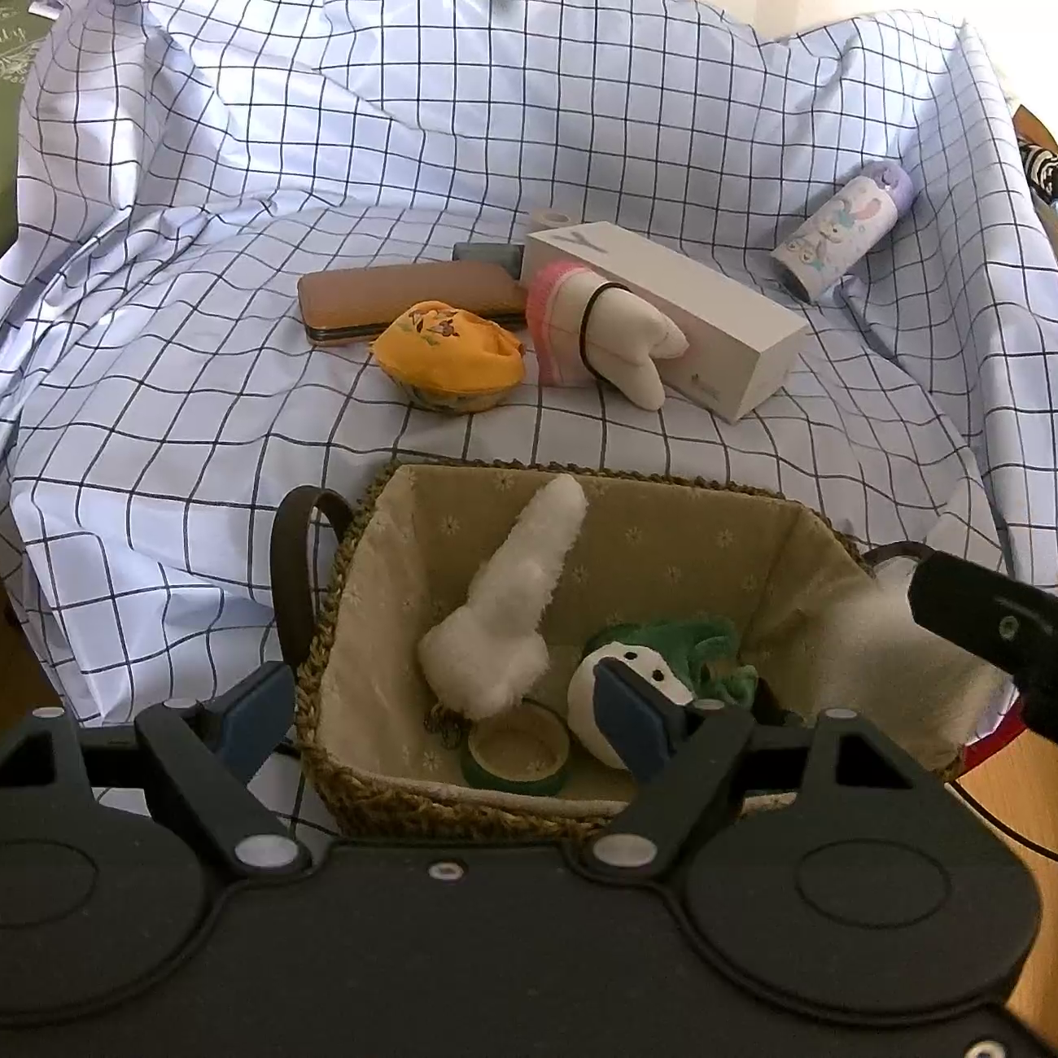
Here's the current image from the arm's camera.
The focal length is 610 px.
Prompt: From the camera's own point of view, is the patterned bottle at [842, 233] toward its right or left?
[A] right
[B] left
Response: A

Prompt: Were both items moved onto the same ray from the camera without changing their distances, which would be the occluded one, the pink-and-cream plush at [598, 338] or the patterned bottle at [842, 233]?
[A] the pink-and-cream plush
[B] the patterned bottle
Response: B

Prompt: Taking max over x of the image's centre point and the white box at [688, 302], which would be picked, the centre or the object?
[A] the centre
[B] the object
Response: B

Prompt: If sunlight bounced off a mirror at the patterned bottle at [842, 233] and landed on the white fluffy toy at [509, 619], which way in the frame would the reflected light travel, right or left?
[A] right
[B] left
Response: B

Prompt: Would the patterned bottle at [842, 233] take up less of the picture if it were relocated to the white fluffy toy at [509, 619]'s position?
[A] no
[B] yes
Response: A

